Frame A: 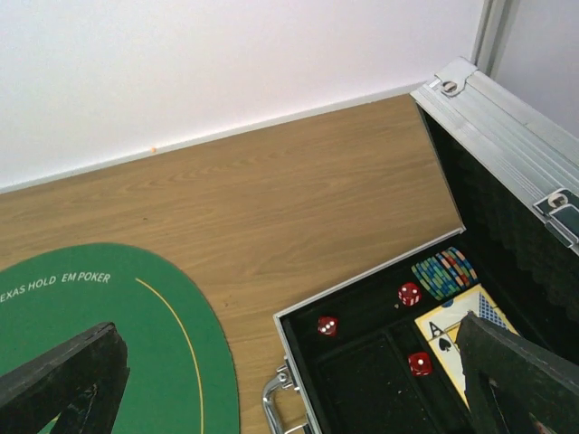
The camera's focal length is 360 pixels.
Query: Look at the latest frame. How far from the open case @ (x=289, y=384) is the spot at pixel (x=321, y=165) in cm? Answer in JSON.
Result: {"estimate_cm": 27.6}
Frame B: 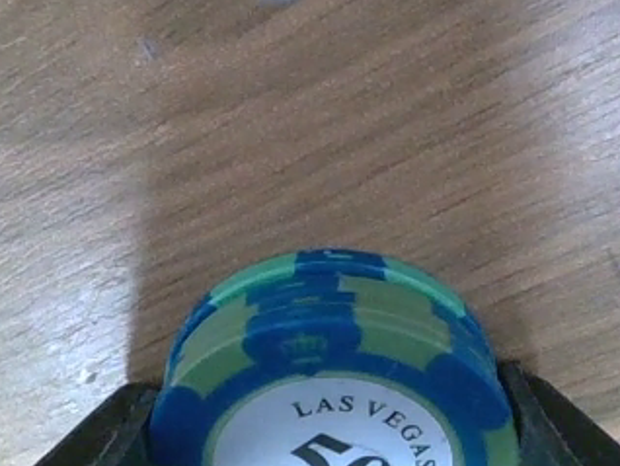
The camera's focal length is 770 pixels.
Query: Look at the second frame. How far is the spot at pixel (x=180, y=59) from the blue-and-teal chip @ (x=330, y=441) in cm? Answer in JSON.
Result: {"estimate_cm": 4.2}
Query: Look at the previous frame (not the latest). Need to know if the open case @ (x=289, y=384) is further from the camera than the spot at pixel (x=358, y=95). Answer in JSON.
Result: {"estimate": false}
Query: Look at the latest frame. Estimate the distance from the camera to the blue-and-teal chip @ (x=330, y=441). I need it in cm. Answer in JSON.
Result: {"estimate_cm": 8.2}
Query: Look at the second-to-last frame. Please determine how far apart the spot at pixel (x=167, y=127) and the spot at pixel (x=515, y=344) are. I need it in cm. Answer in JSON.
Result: {"estimate_cm": 54.5}
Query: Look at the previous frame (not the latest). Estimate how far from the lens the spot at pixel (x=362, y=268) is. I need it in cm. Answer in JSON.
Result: {"estimate_cm": 37.9}
